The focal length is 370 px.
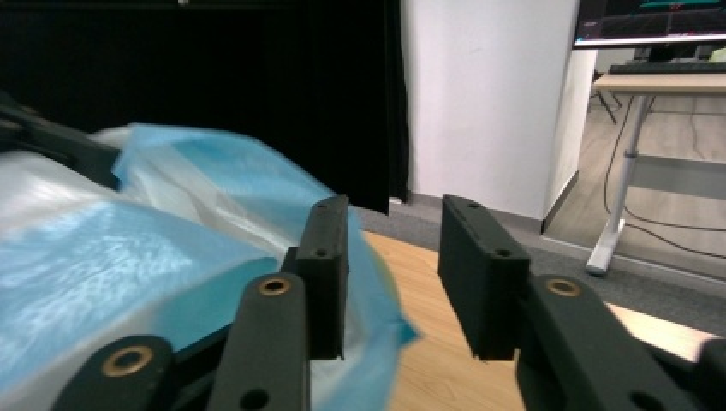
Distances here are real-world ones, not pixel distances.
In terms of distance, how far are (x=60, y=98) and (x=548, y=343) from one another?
1.275 m

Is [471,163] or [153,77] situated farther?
[471,163]

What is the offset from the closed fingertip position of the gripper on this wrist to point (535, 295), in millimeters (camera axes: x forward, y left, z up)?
(-45, -22, -10)

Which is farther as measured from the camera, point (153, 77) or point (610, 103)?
point (610, 103)

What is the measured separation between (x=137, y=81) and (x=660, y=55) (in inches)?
71.60

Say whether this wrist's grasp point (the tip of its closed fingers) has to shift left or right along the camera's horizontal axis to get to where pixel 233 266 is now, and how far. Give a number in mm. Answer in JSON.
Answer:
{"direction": "left", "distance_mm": 47}

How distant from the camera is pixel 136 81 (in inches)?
43.22

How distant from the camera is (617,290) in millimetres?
1395

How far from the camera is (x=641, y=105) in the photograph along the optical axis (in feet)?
4.750

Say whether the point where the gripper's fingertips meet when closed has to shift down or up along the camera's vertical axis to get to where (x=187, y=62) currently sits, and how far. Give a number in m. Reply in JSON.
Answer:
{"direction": "up", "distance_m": 0.469}

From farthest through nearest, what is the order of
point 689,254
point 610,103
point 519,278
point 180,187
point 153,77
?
1. point 610,103
2. point 689,254
3. point 153,77
4. point 180,187
5. point 519,278

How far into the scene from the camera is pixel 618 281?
4.703 feet

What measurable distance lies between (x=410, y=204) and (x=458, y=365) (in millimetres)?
1803

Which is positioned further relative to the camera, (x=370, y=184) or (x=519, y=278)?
(x=370, y=184)

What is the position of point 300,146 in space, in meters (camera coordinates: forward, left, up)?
(1.653, 0.274, 0.260)

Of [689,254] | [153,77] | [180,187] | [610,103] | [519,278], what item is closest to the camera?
[519,278]

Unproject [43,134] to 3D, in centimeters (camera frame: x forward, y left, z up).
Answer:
(17.1, 14.7, 3.3)

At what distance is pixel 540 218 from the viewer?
1776 mm

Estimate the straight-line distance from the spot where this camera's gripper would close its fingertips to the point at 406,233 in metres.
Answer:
1.794

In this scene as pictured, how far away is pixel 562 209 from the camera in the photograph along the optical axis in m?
1.970

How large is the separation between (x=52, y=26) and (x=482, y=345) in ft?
4.053

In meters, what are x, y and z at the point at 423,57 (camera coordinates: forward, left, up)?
(1.771, -0.293, 0.704)

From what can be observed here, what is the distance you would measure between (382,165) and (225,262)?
4.942 feet

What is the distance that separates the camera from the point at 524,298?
0.239 feet

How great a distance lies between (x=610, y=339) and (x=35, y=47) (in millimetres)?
1260

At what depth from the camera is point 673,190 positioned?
1.526 metres

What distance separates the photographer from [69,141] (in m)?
0.173
